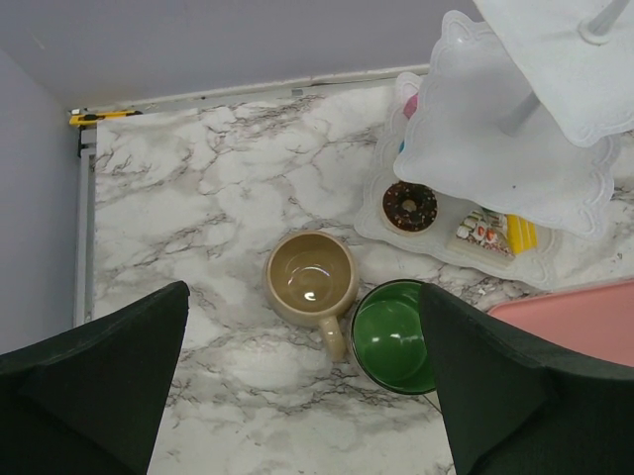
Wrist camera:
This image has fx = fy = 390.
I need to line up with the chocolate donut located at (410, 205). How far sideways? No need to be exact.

12 centimetres right

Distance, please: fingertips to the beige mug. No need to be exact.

30 centimetres

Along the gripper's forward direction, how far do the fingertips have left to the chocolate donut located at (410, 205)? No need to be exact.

26 centimetres

